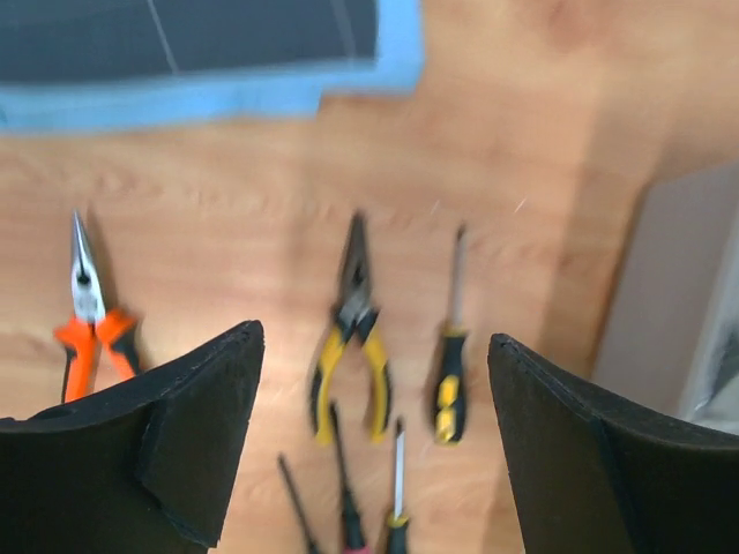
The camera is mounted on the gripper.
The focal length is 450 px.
From the viewpoint of this photo, the spot at pixel (74, 40) is 23.5 cm away.
Seen from the camera, the spot at pixel (509, 367) lies at a depth of 12.4 cm.
Of the spot at pixel (566, 398) and the spot at pixel (80, 75), the one in front from the camera's view is the spot at pixel (566, 398).
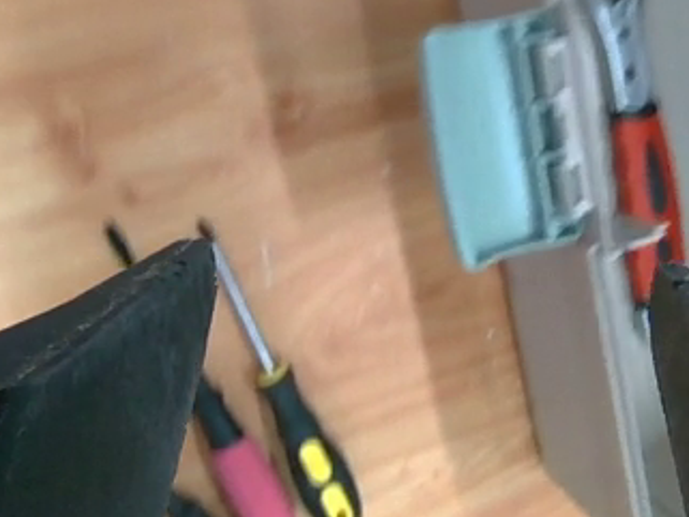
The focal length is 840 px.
From the viewpoint of this photo, the spot at pixel (451, 5) is 39.6 cm away.
Seen from the camera, the spot at pixel (604, 202) lies at a depth of 30.8 cm.
Of the spot at pixel (13, 164) and the spot at pixel (353, 303), the one in front from the camera's view is the spot at pixel (13, 164).
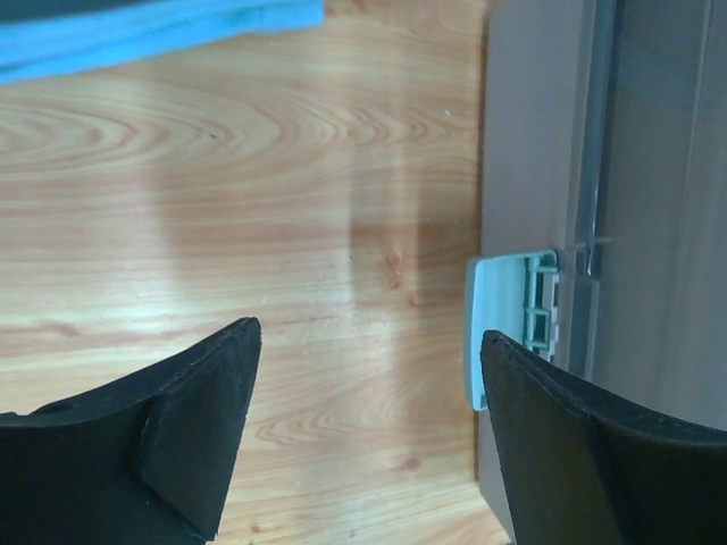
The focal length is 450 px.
From the viewpoint of this photo, the spot at pixel (514, 286) is 25.2 cm away.
Seen from the camera, the spot at pixel (651, 258) lies at a depth of 21.2 cm.
Of the spot at pixel (328, 141) and the spot at pixel (216, 408), the one in front from the camera's view is the spot at pixel (216, 408).
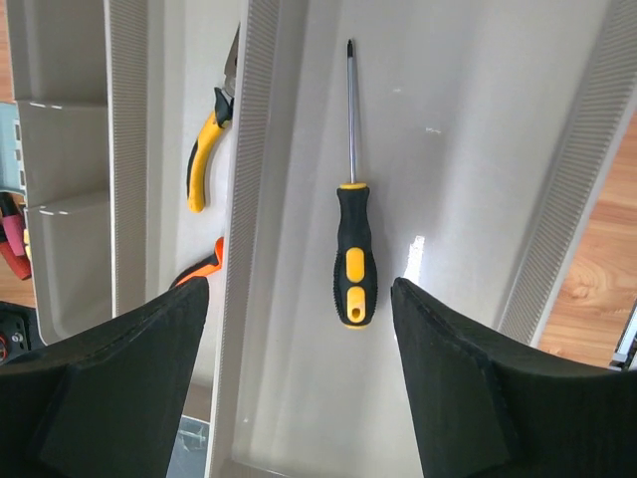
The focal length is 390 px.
From the viewpoint of this photo, the spot at pixel (512, 204) is 21.0 cm away.
Seen from the camera, the spot at pixel (449, 277) lies at a depth of 22.8 cm.
Of the spot at pixel (299, 104) and the spot at pixel (121, 441), the one in front from the camera's view is the spot at pixel (121, 441).
